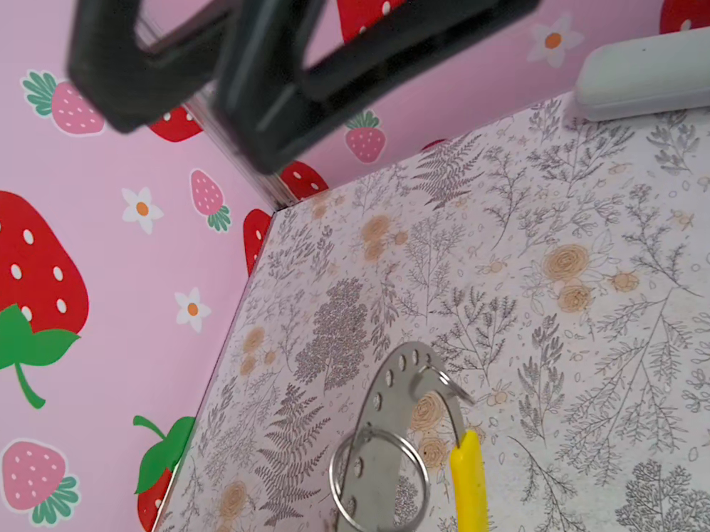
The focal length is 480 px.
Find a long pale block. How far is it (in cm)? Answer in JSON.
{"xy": [692, 63], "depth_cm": 42.4}
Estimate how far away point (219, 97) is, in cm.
6.9
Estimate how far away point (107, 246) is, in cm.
62.3
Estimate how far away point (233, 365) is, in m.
0.674
